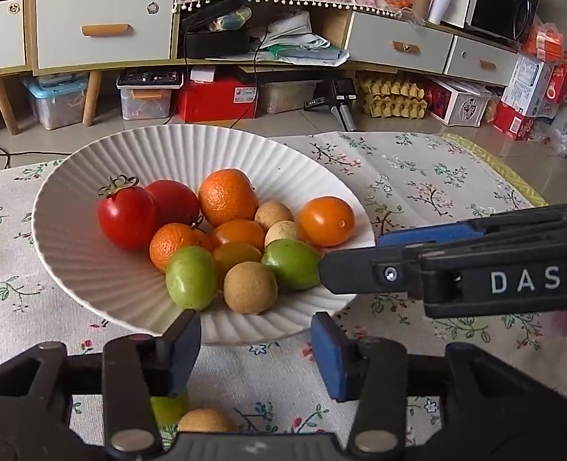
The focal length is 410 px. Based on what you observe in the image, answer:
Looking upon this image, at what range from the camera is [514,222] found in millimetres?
176

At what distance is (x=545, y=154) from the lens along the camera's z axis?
162.6cm

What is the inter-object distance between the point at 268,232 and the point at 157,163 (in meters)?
0.110

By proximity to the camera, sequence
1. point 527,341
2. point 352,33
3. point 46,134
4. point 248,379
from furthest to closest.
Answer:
point 352,33 → point 46,134 → point 527,341 → point 248,379

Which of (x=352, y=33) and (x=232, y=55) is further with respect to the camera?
(x=352, y=33)

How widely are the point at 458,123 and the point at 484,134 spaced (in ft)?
0.470

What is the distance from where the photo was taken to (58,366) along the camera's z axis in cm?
7.8

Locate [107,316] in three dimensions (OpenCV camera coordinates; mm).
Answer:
(-75, 37, 164)

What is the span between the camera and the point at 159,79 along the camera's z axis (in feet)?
3.441

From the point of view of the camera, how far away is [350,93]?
1244 millimetres

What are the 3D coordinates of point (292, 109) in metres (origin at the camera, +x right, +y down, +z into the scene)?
(0.031, -0.397, 1.317)

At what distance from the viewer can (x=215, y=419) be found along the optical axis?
0.535 ft

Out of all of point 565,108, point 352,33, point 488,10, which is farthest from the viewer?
point 565,108

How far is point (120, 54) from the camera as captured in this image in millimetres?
940

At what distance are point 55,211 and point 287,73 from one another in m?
1.104

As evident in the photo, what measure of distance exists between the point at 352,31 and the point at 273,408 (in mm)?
1213

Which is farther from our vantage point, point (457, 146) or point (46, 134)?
point (46, 134)

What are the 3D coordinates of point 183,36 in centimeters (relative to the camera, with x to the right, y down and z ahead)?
(-26.2, -52.2, 99.7)

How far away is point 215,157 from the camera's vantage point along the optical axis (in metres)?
0.316

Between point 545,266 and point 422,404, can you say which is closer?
point 545,266

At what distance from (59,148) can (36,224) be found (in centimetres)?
89.8

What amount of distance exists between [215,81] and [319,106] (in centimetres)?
37.1

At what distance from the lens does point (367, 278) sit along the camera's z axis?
0.529 ft
